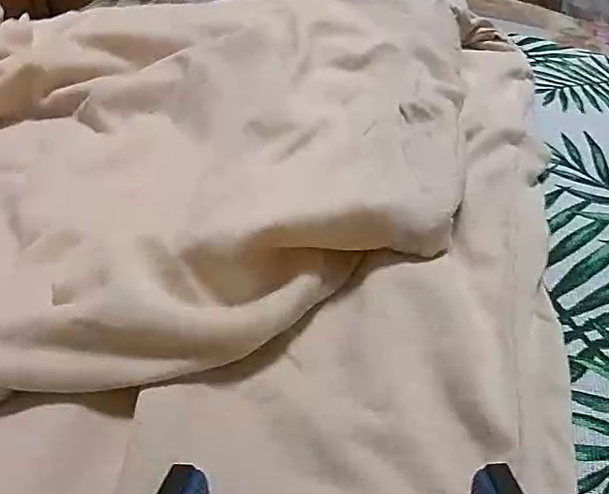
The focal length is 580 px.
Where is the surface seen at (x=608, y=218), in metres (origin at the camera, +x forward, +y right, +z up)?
(0.188, 0.108, 0.013)

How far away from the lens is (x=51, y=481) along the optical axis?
127 millimetres

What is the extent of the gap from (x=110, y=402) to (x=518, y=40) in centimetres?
29.2

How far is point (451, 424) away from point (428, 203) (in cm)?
6.8

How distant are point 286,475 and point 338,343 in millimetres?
40

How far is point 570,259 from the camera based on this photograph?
0.572 feet

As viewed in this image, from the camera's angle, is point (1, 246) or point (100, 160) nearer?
point (1, 246)

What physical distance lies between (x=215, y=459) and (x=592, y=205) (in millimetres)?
157

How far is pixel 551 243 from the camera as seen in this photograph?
0.591ft

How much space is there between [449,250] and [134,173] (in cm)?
11.9

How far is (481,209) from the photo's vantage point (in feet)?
0.589

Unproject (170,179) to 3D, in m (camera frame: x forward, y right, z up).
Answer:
(0.205, -0.048, 0.025)

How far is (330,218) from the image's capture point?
15.9 centimetres

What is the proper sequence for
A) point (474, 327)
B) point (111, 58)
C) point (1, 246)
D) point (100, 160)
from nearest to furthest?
point (474, 327) → point (1, 246) → point (100, 160) → point (111, 58)

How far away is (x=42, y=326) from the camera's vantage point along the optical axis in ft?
0.512

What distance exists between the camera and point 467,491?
0.376ft

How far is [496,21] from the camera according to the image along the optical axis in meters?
1.099

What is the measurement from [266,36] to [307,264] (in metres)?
0.130

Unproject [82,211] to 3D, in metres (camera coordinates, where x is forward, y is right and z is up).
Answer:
(0.195, -0.078, 0.014)

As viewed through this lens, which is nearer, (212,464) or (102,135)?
(212,464)

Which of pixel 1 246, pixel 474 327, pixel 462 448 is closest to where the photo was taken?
pixel 462 448

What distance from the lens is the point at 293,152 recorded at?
19.7cm

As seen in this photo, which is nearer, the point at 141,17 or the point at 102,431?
the point at 102,431
